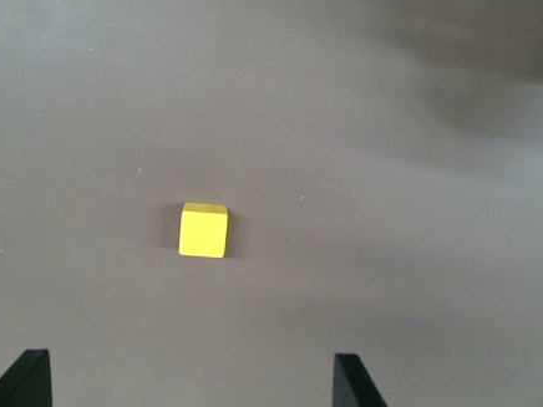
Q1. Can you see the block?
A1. Yep

